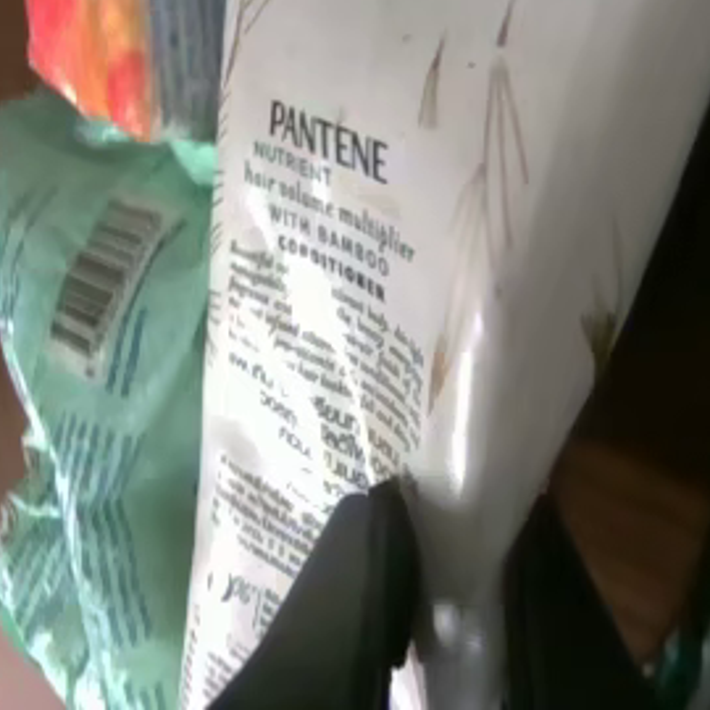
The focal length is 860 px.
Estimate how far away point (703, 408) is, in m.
0.095
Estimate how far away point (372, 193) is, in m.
0.086
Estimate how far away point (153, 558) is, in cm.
13.2
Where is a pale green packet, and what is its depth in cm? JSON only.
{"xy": [90, 198], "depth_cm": 13.8}
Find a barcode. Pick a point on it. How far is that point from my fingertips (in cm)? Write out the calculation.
Where the fingertips would meet: at (435, 547), depth ≈ 9.5 cm
Barcode: at (114, 253), depth ≈ 13.0 cm
Ahead = object depth - fingertip depth = 13.0 - 9.5 = 3.5 cm
Right of the fingertips ≈ -4.9 cm
Down from the fingertips ≈ -3.2 cm
Distance = √(ahead² + right² + down²) = √(3.5² + (-4.9)² + (-3.2)²) = 6.8 cm
